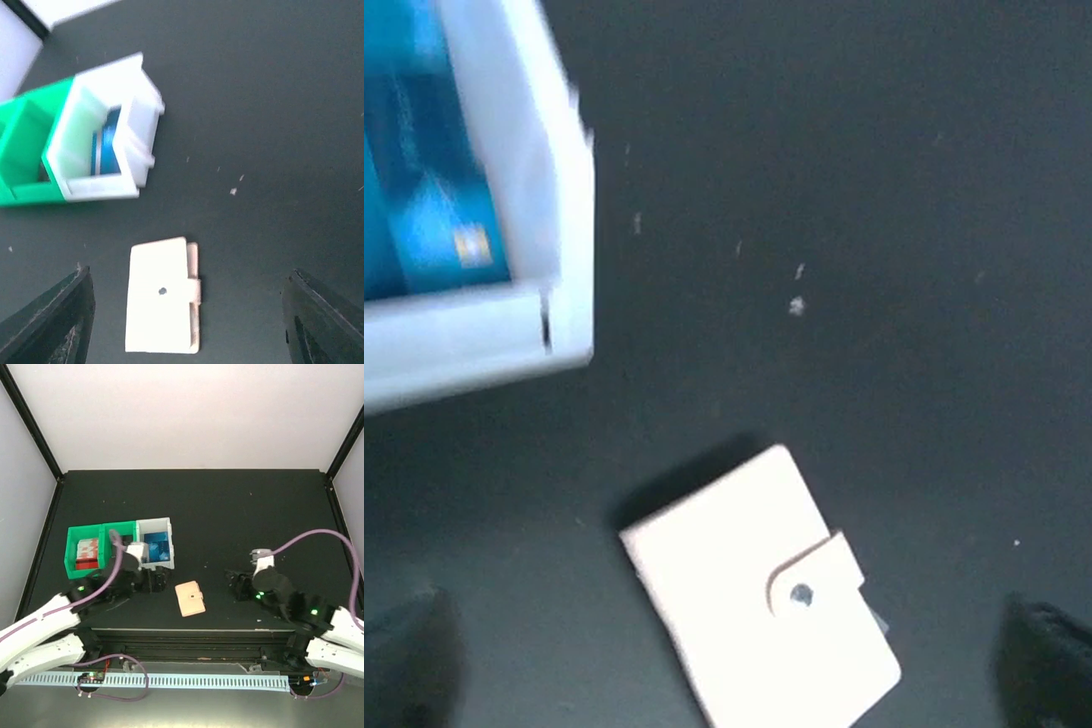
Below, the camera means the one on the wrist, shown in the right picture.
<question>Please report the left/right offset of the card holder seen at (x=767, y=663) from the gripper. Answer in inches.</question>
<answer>0.6 in right</answer>
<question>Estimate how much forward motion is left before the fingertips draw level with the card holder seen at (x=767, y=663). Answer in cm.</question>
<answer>About 11.1 cm</answer>
